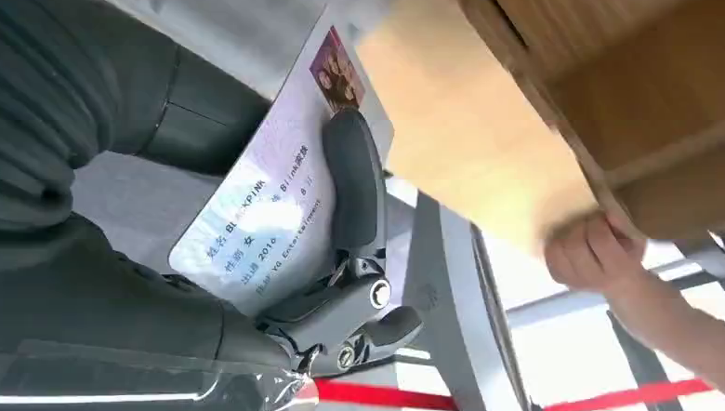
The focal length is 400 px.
depth from camera for the surface at column 183, row 26
=> The camera is 0.171 m from the surface at column 183, row 26.
how far is the surface at column 607, row 243 from the surface at column 652, row 147 in real life
=> Around 0.316 m.
Find the distance between the surface at column 159, row 6 and the camera.
=> About 0.162 m.
How far away from the viewer does the surface at column 607, row 16 sit?
=> It's 0.146 m away.
How far are the surface at column 183, row 26 and the surface at column 159, row 6 from each other?
=> Close to 0.011 m.
